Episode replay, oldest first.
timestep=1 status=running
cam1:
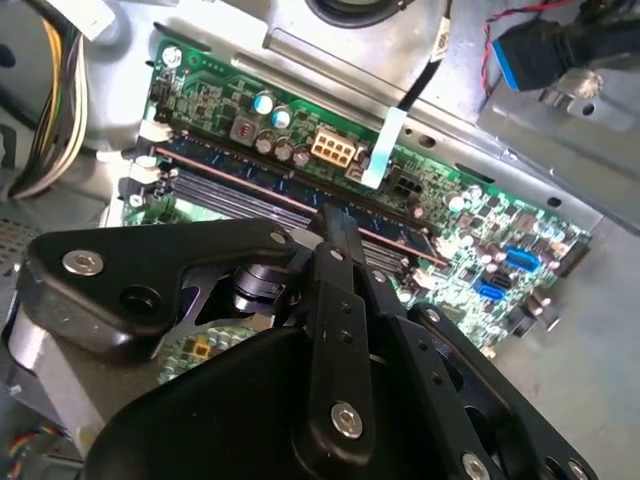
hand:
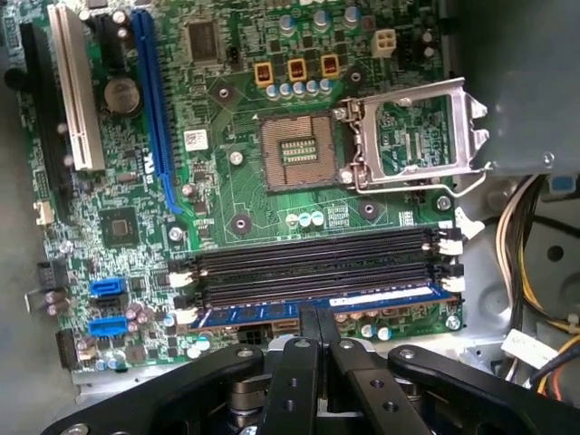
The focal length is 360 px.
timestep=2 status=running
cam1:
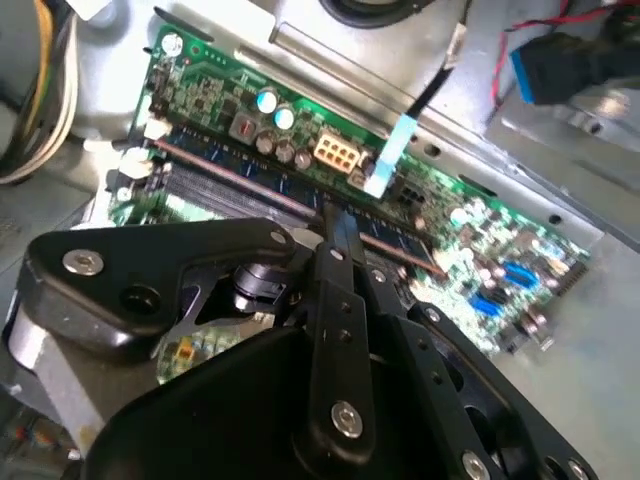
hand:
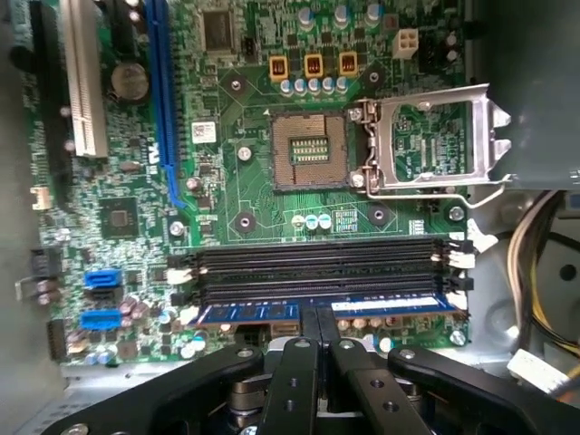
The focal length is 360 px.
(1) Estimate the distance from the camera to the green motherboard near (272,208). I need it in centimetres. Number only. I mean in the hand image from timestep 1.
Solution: 20.8
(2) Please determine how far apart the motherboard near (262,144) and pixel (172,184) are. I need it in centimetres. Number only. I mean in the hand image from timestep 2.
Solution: 5.2
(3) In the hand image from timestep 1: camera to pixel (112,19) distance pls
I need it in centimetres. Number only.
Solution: 19.1
